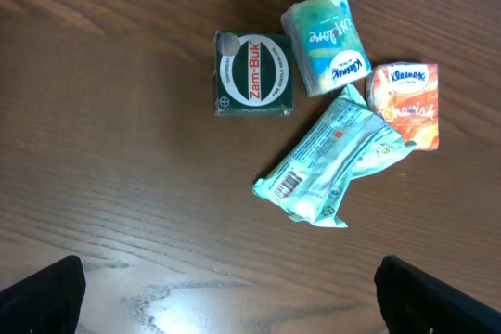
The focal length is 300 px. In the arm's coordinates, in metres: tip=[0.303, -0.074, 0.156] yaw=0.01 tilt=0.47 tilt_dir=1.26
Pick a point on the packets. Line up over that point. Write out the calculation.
Packets: pixel (328, 161)
Going straight down, the gripper lands at: (196, 204)
Gap right in the picture ≈ 0.102 m
Gap up in the picture ≈ 0.039 m
Picture right, in the arm's axes = (cos(yaw), sin(yaw)) = (cos(0.01), sin(0.01)) = (1.000, 0.010)
Picture up, in the arm's axes = (-sin(yaw), cos(yaw)) = (-0.010, 1.000)
Move = gap right · picture right + gap up · picture up = 0.102 · (1.000, 0.010) + 0.039 · (-0.010, 1.000) = (0.102, 0.040) m
Goal = tip + move = (0.303, -0.074) + (0.102, 0.040) = (0.405, -0.034) m
Length of the move = √(0.102² + 0.040²) = 0.110 m
Lined up before moving (within 0.02 m)? 0.110 ≥ 0.02, so no
